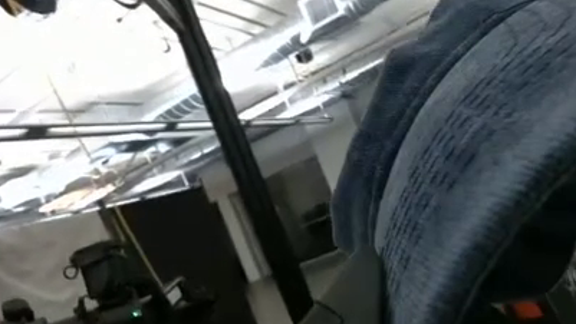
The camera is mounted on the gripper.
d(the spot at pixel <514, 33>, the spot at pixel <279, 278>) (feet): 2.2
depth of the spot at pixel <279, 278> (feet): 2.3
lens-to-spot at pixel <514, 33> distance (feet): 0.3
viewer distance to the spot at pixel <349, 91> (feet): 18.4
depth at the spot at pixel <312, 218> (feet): 19.2
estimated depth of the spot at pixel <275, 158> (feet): 18.8
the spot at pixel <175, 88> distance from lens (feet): 15.5
